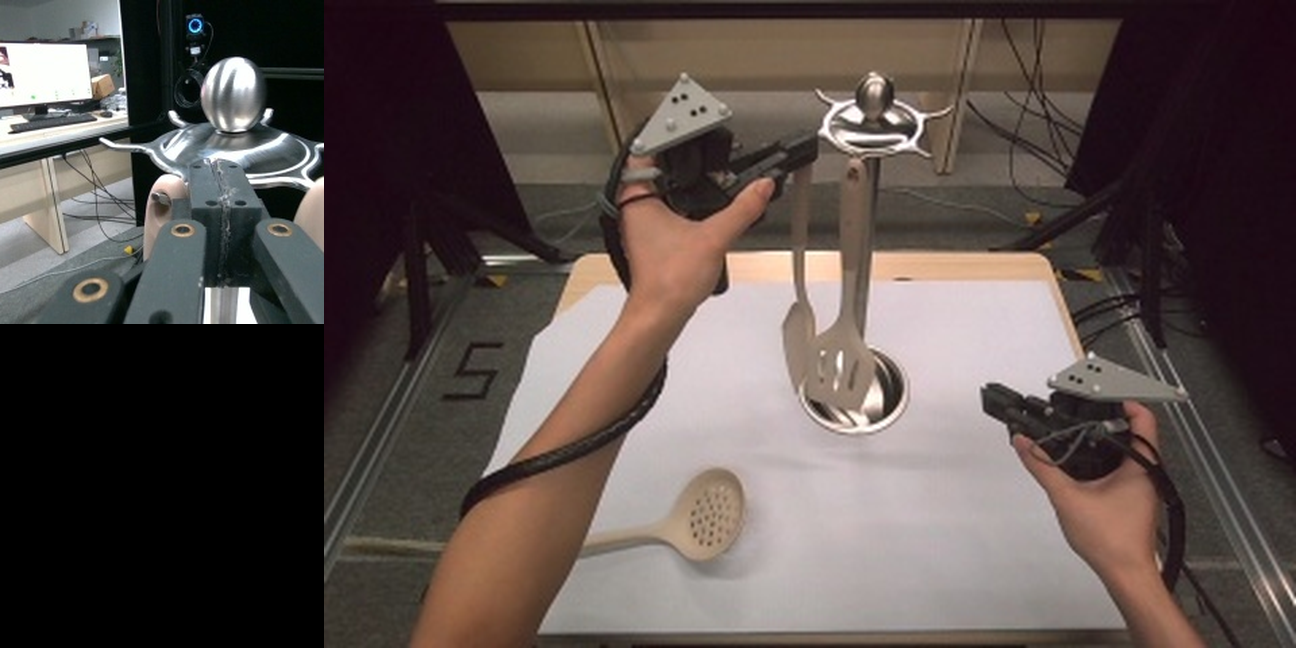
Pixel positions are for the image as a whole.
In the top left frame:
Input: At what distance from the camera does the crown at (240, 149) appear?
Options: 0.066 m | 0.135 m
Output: 0.135 m
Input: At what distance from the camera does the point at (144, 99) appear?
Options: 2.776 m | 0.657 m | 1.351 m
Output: 1.351 m
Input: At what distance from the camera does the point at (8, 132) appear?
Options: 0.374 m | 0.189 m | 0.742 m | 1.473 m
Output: 1.473 m
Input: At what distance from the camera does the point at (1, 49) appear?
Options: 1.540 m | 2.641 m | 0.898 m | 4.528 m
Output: 1.540 m
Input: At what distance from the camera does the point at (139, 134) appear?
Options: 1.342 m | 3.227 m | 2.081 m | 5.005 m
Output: 1.342 m
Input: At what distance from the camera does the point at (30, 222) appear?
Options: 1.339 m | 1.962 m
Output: 1.962 m
